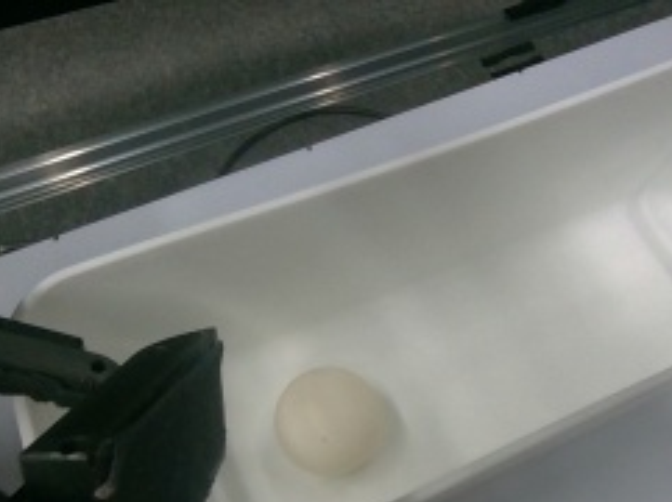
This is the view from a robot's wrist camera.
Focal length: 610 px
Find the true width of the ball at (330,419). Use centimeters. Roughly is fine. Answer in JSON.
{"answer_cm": 5}
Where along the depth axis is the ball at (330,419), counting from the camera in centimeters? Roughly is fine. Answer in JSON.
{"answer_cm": 25}
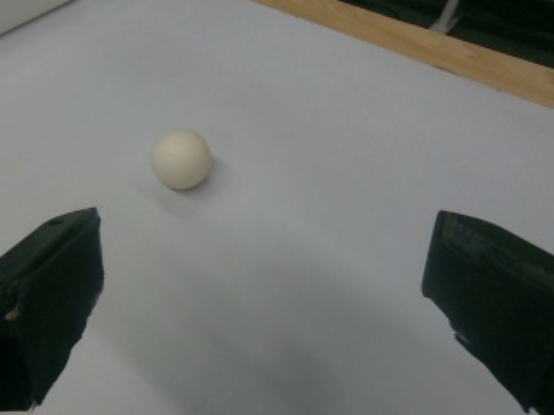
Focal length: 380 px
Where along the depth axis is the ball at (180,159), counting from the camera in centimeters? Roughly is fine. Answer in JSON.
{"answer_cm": 23}
